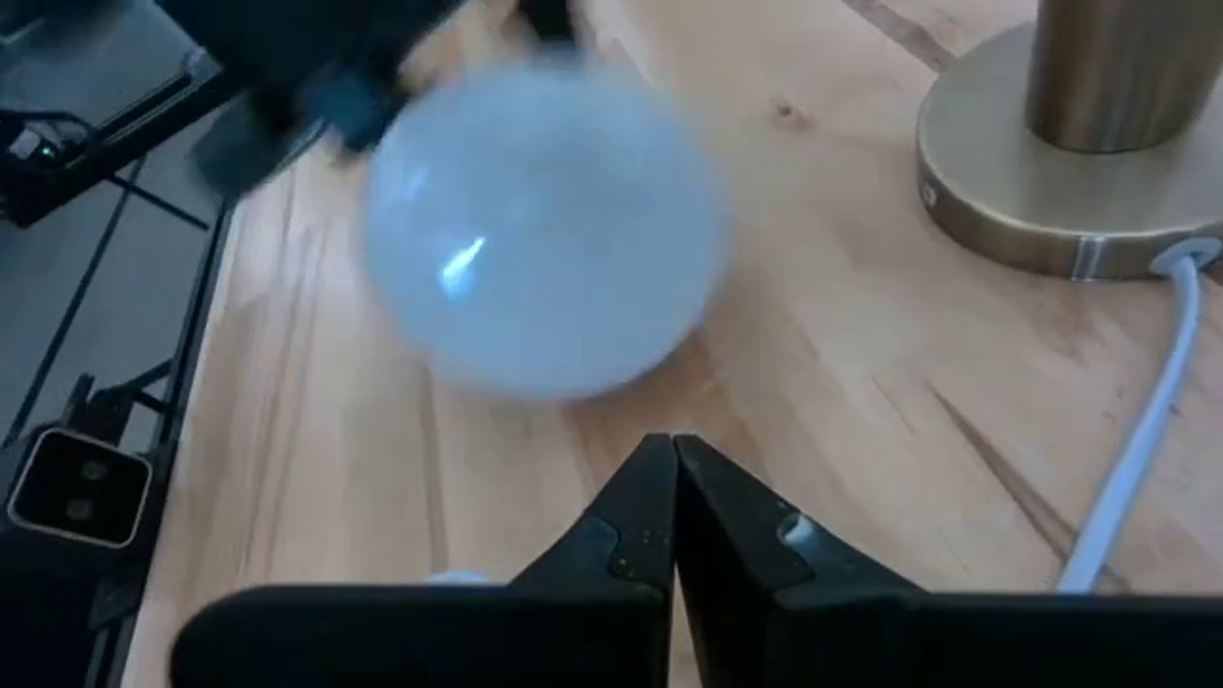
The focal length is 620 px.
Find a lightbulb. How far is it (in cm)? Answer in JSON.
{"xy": [549, 220], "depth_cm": 16.9}
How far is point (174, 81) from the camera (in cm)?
54.6
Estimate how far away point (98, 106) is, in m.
0.580
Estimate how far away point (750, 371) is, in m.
0.189
